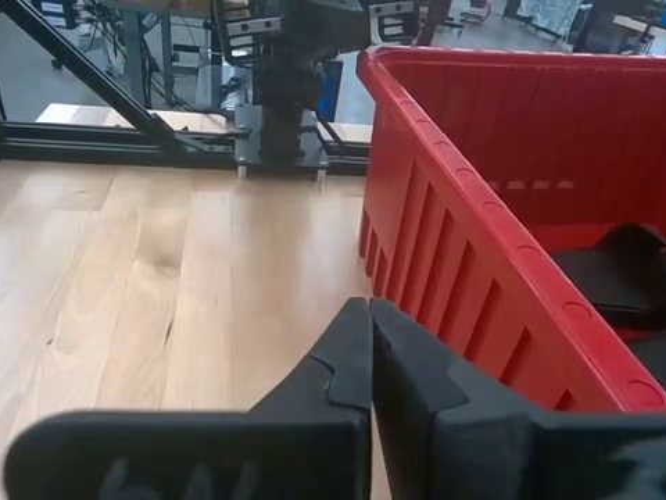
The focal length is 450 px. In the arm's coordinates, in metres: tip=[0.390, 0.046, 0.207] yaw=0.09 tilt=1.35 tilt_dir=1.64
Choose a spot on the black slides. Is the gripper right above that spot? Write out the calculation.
Black slides: pixel (662, 284)
Where the gripper would land: below the image
Offset right in the image ~ 0.309 m
Offset up in the image ~ 0.244 m
Image right, in the arm's axes = (cos(yaw), sin(yaw)) = (cos(0.09), sin(0.09)) = (0.996, 0.090)
Image up, in the arm's axes = (-sin(yaw), cos(yaw)) = (-0.090, 0.996)
Move = offset right * image right + offset up * image up = 0.309 * (0.996, 0.090) + 0.244 * (-0.090, 0.996) = (0.286, 0.271) m
Target = tip + move = (0.390, 0.046) + (0.286, 0.271) = (0.676, 0.317) m
Distance to move = sqrt(0.286**2 + 0.271**2) = 0.394 m
Lined up (within 0.02 m)? 0.394 >= 0.02, so no
